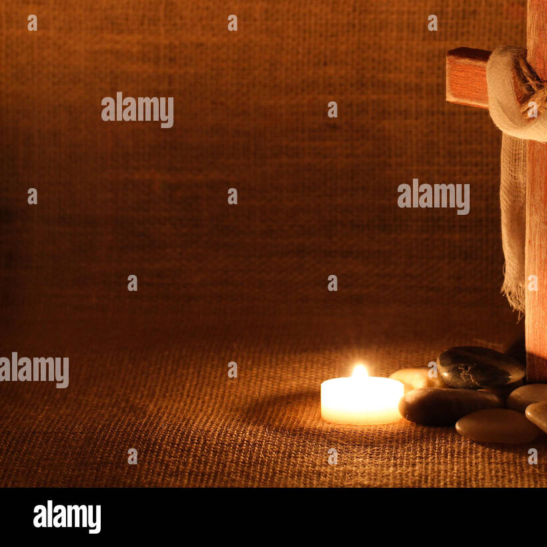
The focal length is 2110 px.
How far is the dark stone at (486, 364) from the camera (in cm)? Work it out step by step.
Edges: (437, 367), (524, 367)
True size: about 4.0 cm
Size in pixels = 524 - 437 = 87 px
Depth = focal length * true size / size in pixels = 2110 * 4.0 / 87 = 97.0 cm
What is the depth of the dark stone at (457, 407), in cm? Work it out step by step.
Edges: (398, 405), (503, 405)
True size: about 4.7 cm
Size in pixels = 503 - 398 = 105 px
Depth = focal length * true size / size in pixels = 2110 * 4.7 / 105 = 94.4 cm
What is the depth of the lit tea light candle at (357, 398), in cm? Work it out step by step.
Edges: (320, 394), (403, 394)
True size: about 3.8 cm
Size in pixels = 403 - 320 = 83 px
Depth = focal length * true size / size in pixels = 2110 * 3.8 / 83 = 96.6 cm
